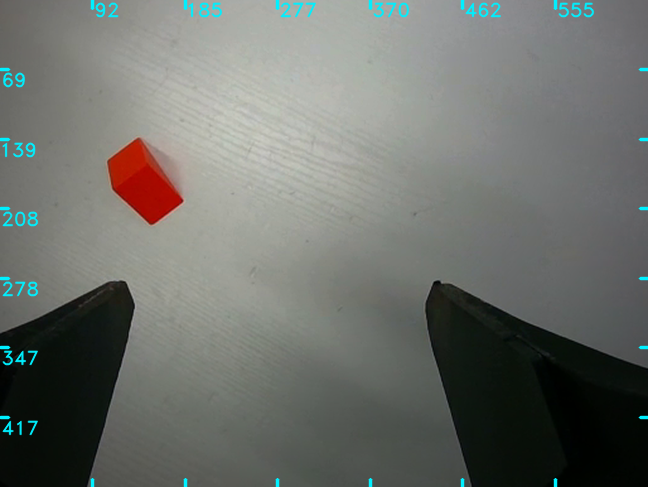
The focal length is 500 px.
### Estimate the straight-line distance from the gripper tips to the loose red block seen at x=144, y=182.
15.5 cm

